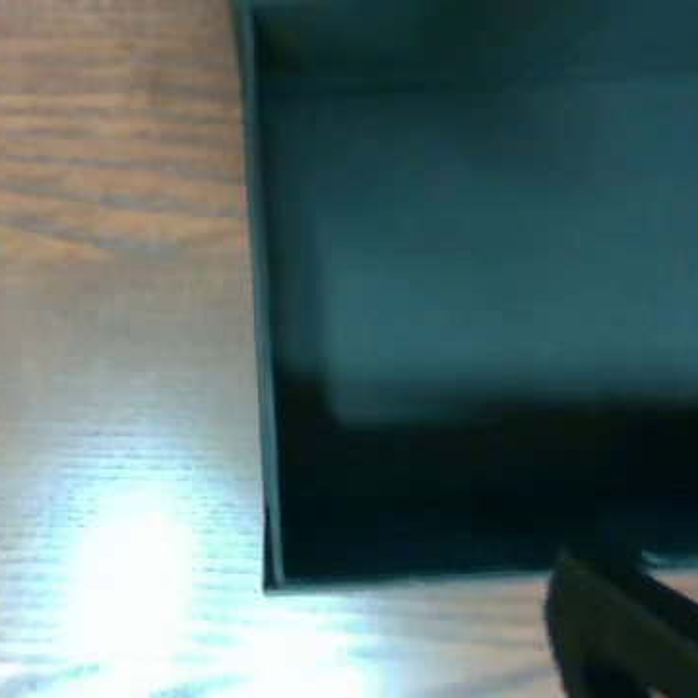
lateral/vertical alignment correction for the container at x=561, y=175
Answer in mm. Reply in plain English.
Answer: The in-plane displacement between the gripper axis and the container amounts to 126 mm to the right and 23 mm up.
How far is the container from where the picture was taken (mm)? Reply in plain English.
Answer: The container lies at roughly 262 mm from the camera.
